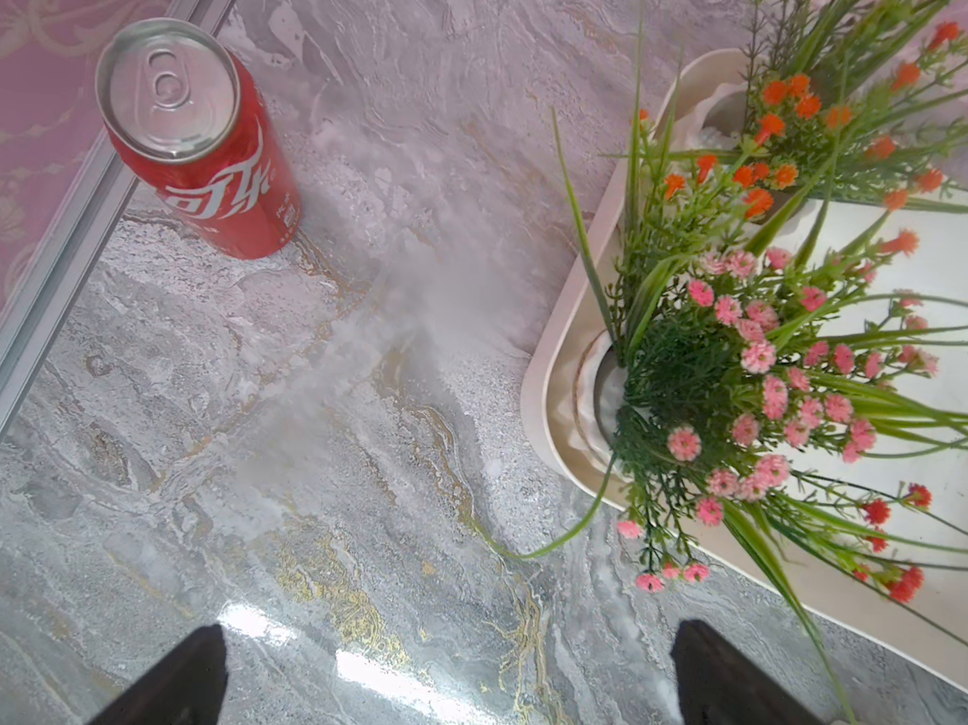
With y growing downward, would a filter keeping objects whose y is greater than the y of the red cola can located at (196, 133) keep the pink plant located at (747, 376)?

yes

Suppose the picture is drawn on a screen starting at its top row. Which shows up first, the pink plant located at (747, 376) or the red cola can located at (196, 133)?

the red cola can

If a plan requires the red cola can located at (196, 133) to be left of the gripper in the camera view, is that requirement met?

yes

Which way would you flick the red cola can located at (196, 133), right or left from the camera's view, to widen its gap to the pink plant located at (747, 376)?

left

